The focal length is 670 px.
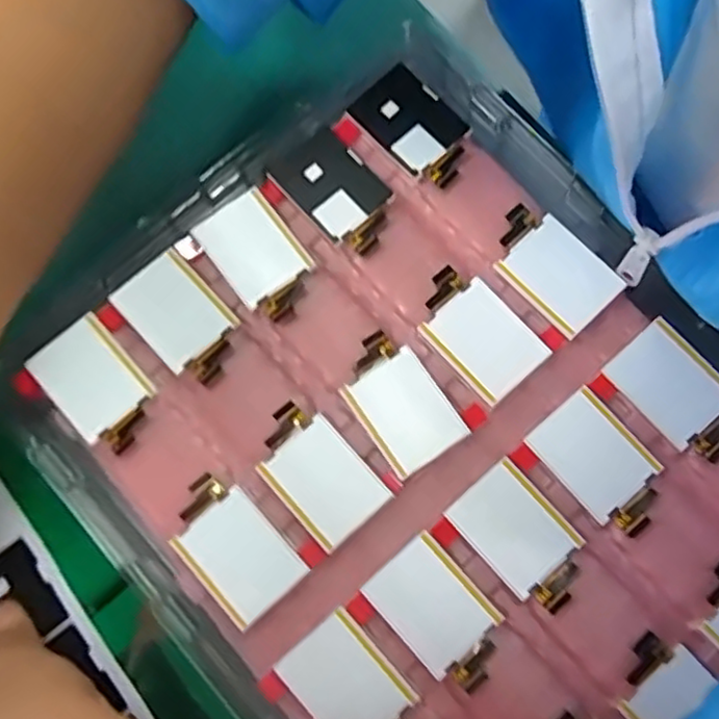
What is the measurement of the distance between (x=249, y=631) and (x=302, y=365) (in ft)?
0.366

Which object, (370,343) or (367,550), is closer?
(367,550)

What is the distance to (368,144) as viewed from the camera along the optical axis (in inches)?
12.66

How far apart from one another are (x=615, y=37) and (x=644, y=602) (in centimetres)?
19.6

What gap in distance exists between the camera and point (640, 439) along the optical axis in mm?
266

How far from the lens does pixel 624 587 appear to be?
0.814 feet

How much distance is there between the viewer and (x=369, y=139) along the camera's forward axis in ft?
1.051

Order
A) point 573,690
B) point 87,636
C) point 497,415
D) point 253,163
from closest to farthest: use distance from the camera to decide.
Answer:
point 573,690
point 497,415
point 87,636
point 253,163

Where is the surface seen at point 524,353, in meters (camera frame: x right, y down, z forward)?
(0.071, -0.002, 0.277)

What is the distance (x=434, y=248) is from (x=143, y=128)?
0.451 feet

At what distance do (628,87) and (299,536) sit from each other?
7.80 inches

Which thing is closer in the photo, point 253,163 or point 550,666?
point 550,666

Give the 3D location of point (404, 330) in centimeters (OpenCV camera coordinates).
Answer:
(2.1, -1.1, 29.7)

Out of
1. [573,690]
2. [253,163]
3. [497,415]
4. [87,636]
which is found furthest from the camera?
[253,163]

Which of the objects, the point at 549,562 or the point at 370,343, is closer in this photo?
the point at 549,562

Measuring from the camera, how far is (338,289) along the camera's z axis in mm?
304

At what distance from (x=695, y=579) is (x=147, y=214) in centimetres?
28.4

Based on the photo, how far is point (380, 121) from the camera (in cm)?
32.0

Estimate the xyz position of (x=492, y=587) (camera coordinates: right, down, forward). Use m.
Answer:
(0.054, 0.092, 0.256)

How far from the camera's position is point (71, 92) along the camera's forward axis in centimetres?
29.8

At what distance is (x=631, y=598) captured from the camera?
24.6cm

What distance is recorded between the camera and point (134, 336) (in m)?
0.311

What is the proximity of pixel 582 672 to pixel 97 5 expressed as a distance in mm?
319
